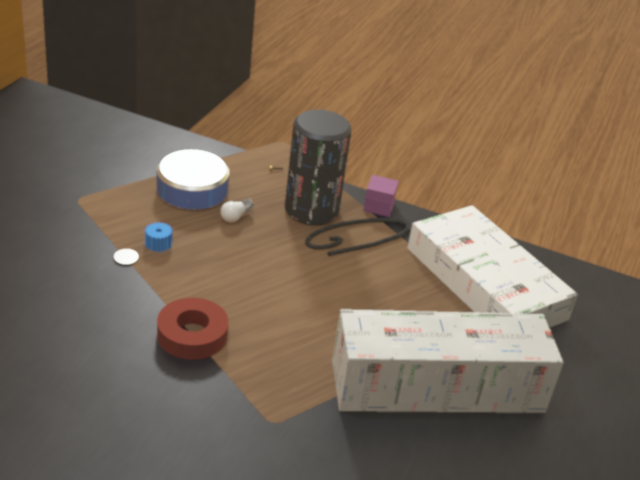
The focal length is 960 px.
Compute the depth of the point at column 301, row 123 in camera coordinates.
107 cm.
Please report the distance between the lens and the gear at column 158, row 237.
105 cm.
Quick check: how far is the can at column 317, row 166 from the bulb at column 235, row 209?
11 cm.
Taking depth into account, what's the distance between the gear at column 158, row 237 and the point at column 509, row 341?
39 cm.
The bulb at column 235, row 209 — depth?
110 cm.
